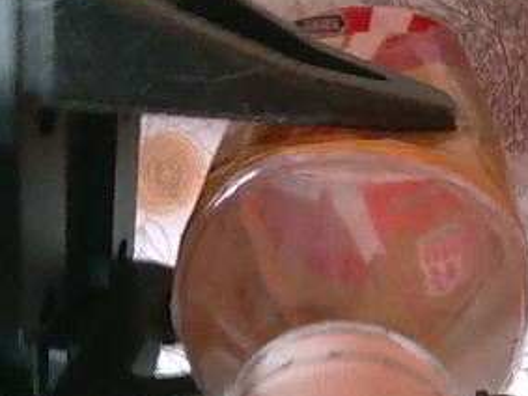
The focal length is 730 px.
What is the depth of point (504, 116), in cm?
28.8
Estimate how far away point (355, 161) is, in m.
0.12
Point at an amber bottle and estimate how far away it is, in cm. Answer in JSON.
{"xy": [364, 241], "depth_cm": 11.5}
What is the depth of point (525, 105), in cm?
28.6
